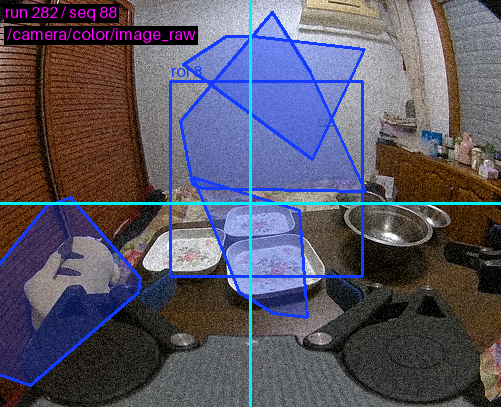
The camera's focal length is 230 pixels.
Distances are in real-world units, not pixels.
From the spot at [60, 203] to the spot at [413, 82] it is 106.5 inches.
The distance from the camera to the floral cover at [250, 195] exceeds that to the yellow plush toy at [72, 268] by 37.2 inches.
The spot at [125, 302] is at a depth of 3.1 inches.
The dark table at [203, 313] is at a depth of 12.1 inches.
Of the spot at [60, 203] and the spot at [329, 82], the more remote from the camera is the spot at [329, 82].
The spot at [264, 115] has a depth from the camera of 80.1 inches.
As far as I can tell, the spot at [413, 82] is 61.2 inches from the camera.
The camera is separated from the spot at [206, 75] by 73.0 inches.
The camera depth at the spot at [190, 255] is 17.4 inches.
